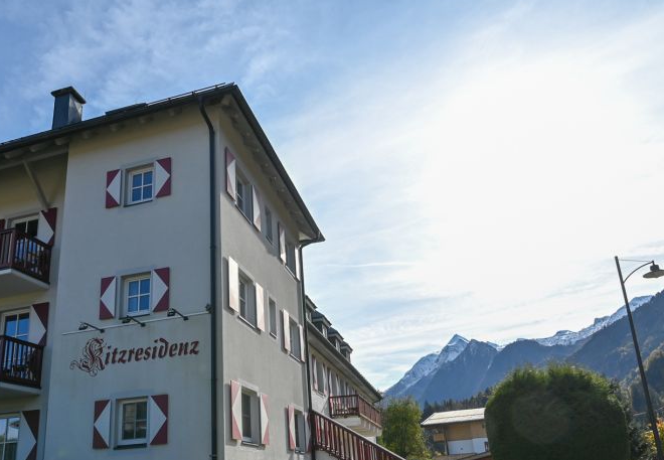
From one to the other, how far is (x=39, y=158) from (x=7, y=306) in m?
4.53

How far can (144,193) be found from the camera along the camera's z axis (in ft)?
54.9

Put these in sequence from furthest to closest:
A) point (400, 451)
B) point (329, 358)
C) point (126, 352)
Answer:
point (400, 451) → point (329, 358) → point (126, 352)

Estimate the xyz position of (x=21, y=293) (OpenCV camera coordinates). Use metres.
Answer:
(-9.18, 1.89, 16.77)

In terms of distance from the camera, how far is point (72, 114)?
20491 millimetres

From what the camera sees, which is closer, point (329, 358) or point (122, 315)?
point (122, 315)

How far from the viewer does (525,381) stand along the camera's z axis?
2137 centimetres

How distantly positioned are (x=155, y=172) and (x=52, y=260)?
13.2 feet

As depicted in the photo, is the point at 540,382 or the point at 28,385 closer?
the point at 28,385

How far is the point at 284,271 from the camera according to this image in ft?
71.6

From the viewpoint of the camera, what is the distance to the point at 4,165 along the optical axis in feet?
57.6

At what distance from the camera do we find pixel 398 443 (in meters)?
49.5

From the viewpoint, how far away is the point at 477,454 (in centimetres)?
7074

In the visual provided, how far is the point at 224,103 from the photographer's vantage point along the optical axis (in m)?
17.0

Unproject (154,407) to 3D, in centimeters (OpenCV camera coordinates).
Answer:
(-437, 434, 1377)

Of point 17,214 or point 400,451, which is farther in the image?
point 400,451

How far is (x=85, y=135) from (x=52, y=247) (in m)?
3.43

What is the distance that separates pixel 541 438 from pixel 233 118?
47.7ft

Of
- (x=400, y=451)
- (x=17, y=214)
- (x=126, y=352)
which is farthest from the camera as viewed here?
(x=400, y=451)

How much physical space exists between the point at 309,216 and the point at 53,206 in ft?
31.2

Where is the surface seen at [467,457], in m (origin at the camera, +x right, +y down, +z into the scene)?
(16.12, 27.55, 69.68)

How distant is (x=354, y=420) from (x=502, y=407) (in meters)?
14.8

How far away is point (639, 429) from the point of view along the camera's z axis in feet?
144
